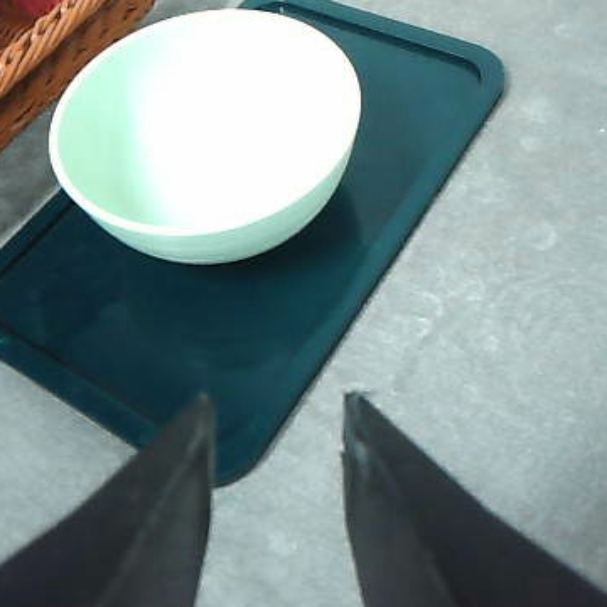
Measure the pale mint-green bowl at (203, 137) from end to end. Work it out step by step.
Physical size ~ 12.5 cm
Edges: (49, 135), (354, 135)
Size in the image = 354 - 49 = 305 px
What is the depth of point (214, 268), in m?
0.350
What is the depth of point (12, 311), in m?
0.349
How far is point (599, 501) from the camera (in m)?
0.276
